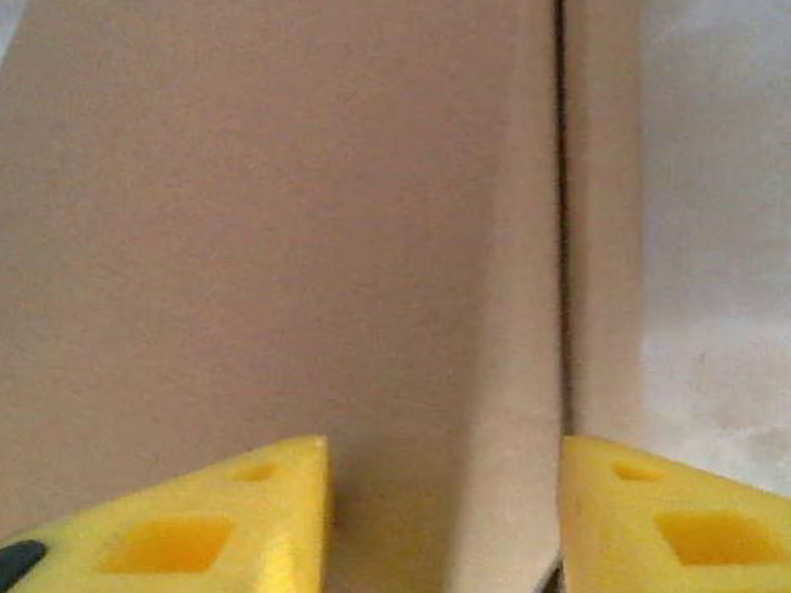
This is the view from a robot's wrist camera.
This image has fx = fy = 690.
In the photo, the box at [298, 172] is found to the left of the gripper.
Relative to where the jaws point in the wrist view, the box is 1.0 in up.
